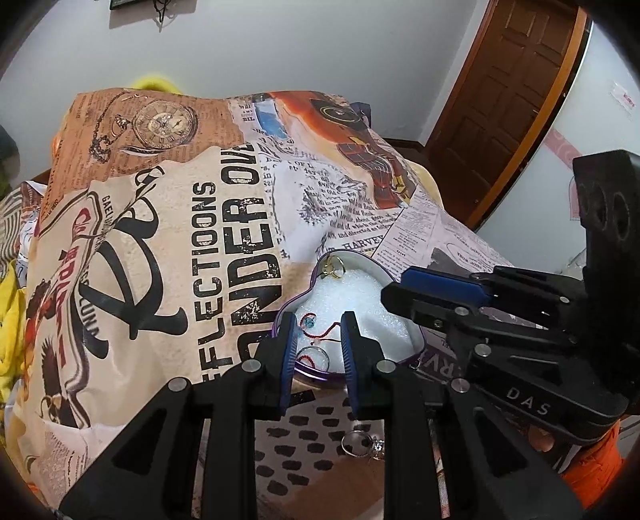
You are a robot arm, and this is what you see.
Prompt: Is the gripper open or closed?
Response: It is open.

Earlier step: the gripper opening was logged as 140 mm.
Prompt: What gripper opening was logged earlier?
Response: The logged gripper opening was 140 mm.

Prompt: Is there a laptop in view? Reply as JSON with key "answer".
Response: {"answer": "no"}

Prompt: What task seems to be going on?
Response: The gripper seems to be picking up or placing small jewelry at a white-lined box.

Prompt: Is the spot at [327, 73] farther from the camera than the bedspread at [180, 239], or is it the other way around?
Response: the spot at [327, 73]

